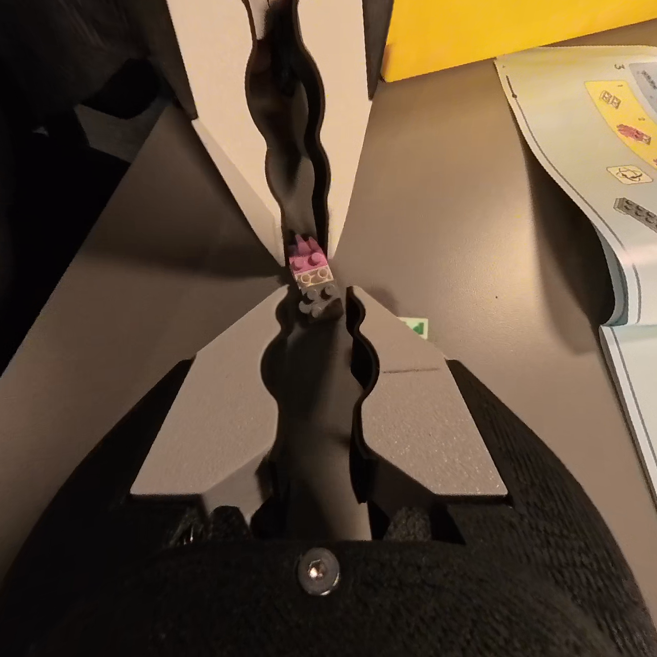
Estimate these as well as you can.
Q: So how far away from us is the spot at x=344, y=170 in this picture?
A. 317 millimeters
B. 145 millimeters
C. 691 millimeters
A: B
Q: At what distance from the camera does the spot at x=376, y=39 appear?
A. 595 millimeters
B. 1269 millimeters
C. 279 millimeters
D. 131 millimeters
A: D
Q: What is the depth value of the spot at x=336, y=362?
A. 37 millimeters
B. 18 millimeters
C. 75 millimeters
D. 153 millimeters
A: D
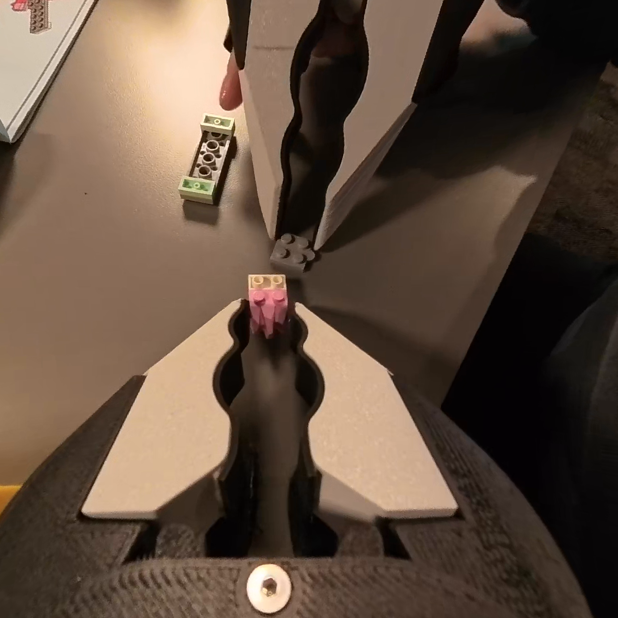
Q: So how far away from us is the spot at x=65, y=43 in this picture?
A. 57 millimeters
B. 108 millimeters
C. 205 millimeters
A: C
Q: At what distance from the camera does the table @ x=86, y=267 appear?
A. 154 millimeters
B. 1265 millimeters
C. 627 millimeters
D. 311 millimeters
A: A
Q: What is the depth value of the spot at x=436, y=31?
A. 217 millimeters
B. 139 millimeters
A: B
